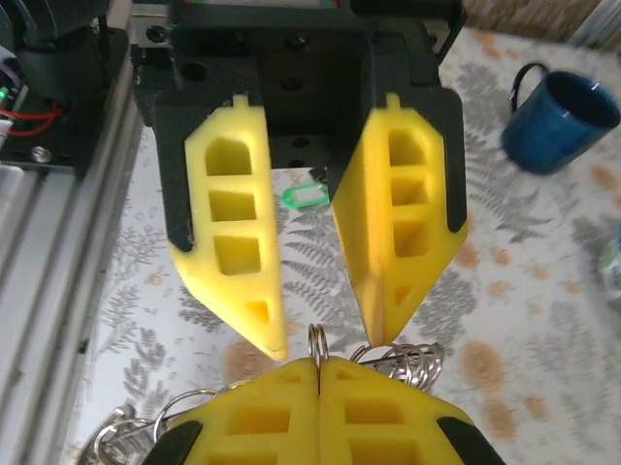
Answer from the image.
Which of the two, the green-headed key at (x=304, y=196) or the point at (x=375, y=15), is further from the camera? green-headed key at (x=304, y=196)
Which of the two, the point at (x=316, y=182) or the point at (x=226, y=89), is further from the camera? point at (x=316, y=182)
Which of the two, the point at (x=206, y=159) or the point at (x=226, y=434), is further from the camera? point at (x=206, y=159)
Which of the two, the point at (x=90, y=259) or the point at (x=301, y=63), is further from the camera? point at (x=90, y=259)
Can you estimate how far the green-headed key at (x=304, y=196) is from the point at (x=316, y=182)? Give it in cm. Round it. 2
Between the point at (x=375, y=15) and the point at (x=90, y=259), what's the distance? Give it in cm. Round it. 29
